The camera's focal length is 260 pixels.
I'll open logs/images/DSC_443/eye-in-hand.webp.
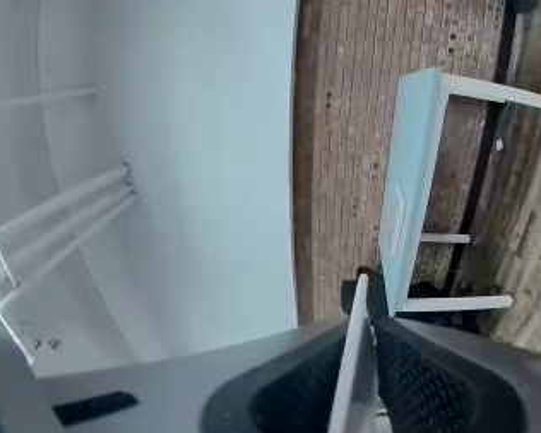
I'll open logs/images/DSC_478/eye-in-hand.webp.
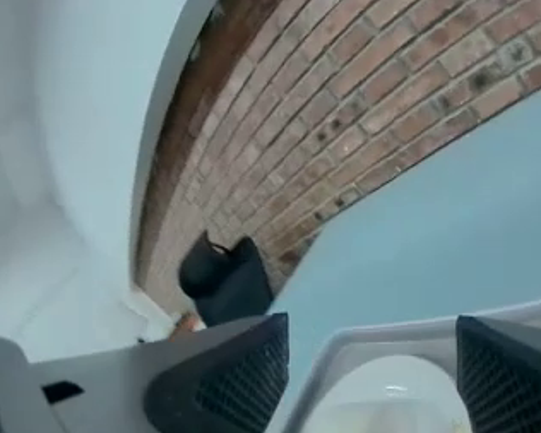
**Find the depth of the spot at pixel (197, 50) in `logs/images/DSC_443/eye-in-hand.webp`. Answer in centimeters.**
163 centimeters

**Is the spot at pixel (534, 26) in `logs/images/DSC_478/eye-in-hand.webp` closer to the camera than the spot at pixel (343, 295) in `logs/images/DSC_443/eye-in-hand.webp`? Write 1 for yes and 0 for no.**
1

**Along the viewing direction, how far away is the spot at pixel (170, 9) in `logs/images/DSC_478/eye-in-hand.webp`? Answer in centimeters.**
60 centimeters

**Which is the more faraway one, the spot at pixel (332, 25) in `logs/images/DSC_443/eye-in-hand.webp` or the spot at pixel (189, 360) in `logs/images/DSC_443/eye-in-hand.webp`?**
the spot at pixel (332, 25) in `logs/images/DSC_443/eye-in-hand.webp`

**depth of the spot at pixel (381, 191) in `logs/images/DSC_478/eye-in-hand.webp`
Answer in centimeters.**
65 centimeters

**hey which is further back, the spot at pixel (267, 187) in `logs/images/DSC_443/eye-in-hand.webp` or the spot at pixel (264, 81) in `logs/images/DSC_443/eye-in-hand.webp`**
the spot at pixel (267, 187) in `logs/images/DSC_443/eye-in-hand.webp`

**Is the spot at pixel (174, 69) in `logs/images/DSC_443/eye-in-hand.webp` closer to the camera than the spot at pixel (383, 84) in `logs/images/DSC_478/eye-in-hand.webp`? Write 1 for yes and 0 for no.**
0

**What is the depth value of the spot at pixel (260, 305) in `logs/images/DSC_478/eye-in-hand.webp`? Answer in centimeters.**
89 centimeters

